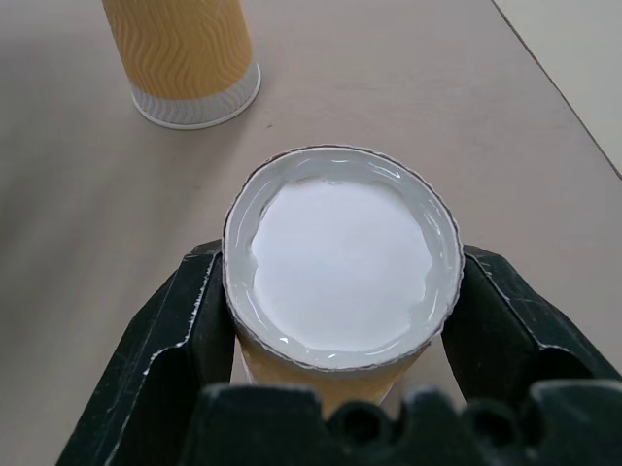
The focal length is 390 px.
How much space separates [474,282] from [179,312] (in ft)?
0.189

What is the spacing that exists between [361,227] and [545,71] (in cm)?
23.1

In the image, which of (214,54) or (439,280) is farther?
(214,54)

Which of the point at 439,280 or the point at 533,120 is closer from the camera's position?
the point at 439,280

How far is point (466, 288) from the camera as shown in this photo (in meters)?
0.081

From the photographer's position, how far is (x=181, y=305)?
0.067 metres

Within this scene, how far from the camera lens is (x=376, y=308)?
0.250 feet

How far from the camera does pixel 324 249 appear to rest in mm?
83

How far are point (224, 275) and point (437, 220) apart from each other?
47 mm

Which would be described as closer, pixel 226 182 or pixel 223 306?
pixel 223 306

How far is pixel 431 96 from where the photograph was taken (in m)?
0.222

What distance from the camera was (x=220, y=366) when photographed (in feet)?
0.252

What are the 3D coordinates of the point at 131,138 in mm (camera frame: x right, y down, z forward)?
(-92, -50, 204)

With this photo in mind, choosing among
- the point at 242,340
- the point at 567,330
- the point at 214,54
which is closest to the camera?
the point at 567,330

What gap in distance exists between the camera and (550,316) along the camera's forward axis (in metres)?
0.064

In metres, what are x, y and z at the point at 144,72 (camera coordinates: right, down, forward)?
(-0.077, -0.076, 0.183)

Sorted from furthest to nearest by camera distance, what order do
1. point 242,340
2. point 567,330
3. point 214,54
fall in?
1. point 214,54
2. point 242,340
3. point 567,330

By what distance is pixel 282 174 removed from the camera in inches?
3.52

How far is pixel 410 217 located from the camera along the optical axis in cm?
8.6

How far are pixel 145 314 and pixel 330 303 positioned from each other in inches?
1.36

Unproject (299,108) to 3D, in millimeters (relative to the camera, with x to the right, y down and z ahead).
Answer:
(-3, -69, 214)

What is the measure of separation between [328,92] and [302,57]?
1.33 inches

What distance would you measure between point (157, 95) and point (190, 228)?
0.072m
